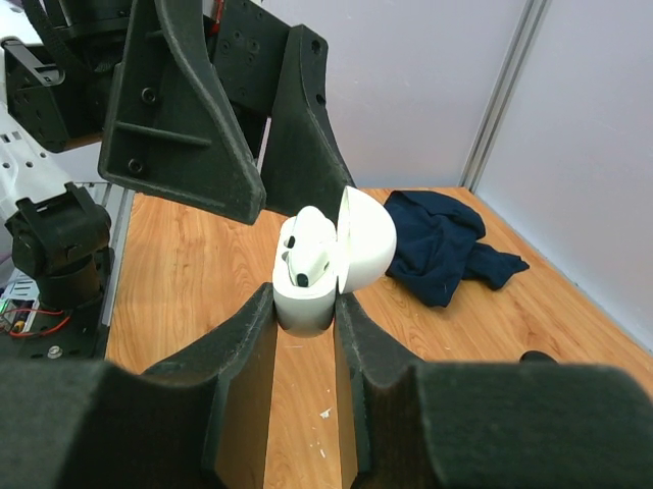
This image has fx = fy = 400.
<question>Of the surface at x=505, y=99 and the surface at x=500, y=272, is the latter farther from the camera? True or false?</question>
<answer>False</answer>
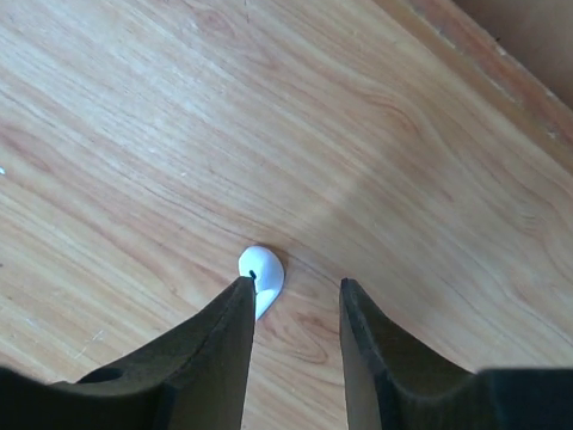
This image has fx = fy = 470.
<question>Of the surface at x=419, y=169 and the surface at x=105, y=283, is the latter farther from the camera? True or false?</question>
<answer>True</answer>
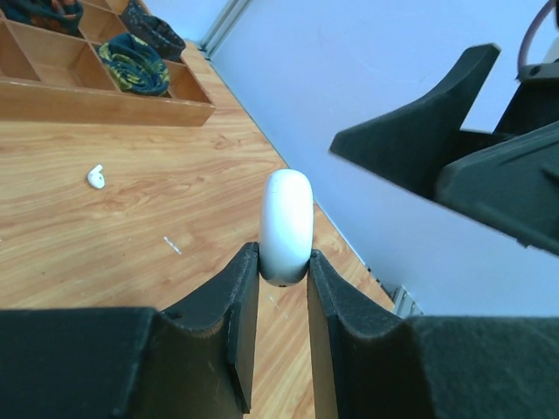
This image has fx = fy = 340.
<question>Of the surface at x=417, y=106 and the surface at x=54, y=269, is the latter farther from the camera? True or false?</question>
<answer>True</answer>
